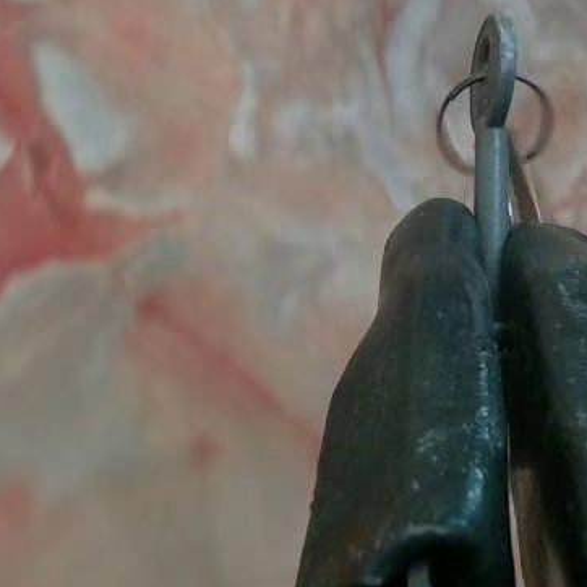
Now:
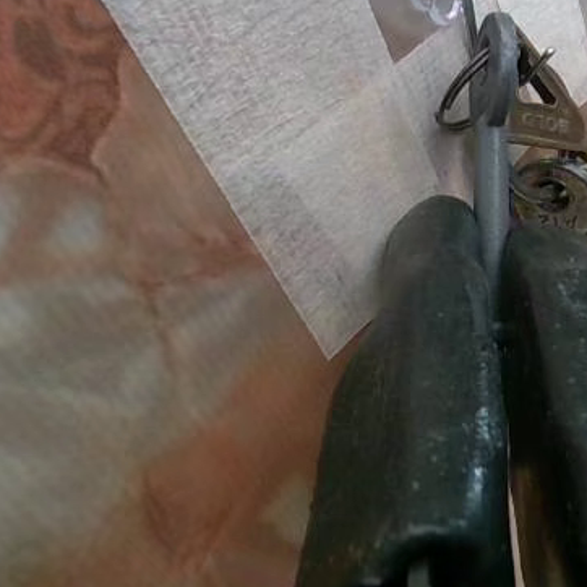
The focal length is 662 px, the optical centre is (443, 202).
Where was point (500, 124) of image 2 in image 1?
on the gripper
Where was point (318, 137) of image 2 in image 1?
out of view
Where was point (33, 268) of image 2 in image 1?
out of view
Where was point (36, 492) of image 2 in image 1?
out of view
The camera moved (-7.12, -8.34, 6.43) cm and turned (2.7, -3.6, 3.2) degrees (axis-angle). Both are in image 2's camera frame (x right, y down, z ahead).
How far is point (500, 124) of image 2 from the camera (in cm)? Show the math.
In image 1: it moves with the camera, so can't triangulate
Estimated depth ≈ 10.8 cm
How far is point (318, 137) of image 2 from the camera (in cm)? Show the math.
In image 1: out of view, so can't triangulate
Estimated depth ≈ 9.1 cm
